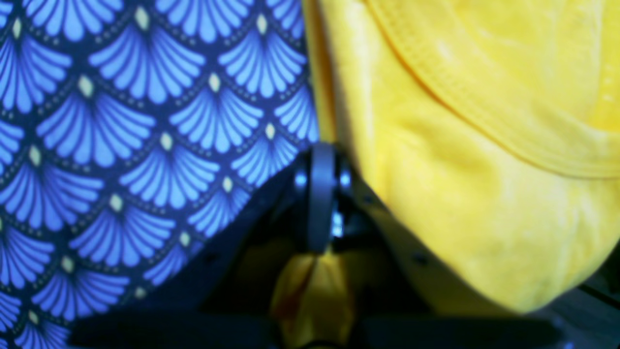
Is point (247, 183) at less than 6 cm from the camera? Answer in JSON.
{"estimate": false}
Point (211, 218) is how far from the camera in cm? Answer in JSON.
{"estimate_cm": 10.8}
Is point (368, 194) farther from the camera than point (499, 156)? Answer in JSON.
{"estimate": false}
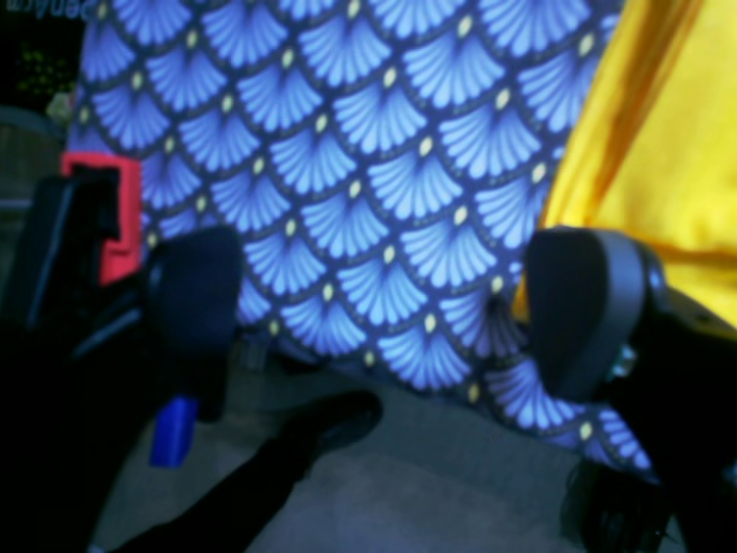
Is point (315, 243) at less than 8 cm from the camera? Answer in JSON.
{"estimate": false}
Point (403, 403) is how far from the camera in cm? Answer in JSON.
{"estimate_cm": 98.7}
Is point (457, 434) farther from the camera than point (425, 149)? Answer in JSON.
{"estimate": true}
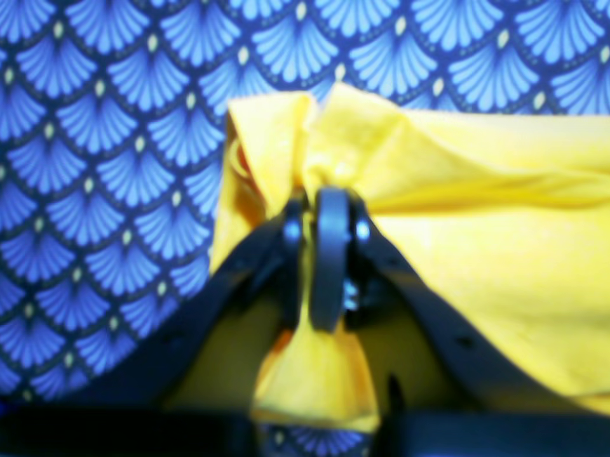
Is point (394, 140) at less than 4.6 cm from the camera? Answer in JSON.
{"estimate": false}
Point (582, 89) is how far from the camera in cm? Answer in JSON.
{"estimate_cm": 12.6}
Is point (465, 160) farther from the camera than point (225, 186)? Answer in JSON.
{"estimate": false}
